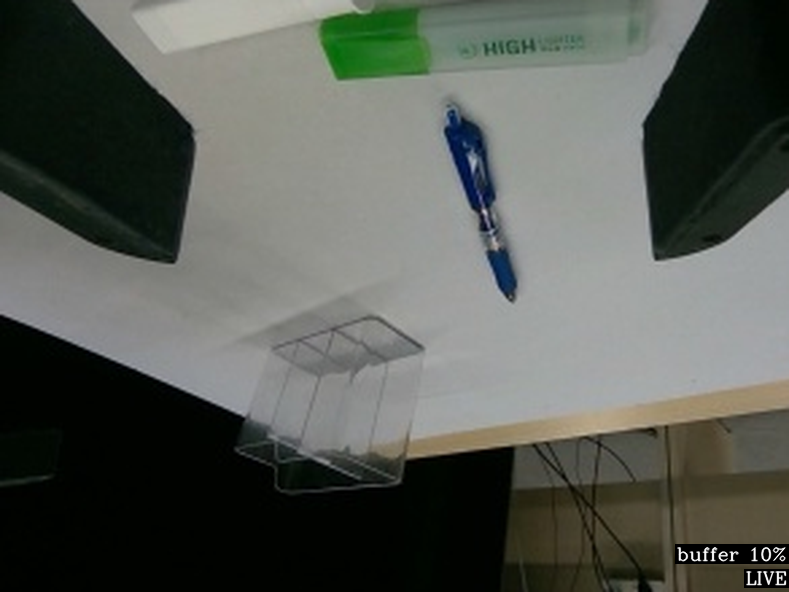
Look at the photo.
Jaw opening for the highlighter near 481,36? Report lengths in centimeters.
2 cm

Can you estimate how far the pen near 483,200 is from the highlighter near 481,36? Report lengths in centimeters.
9 cm

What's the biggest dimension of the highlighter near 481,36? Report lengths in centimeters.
12 cm

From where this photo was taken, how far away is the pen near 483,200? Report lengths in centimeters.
29 cm

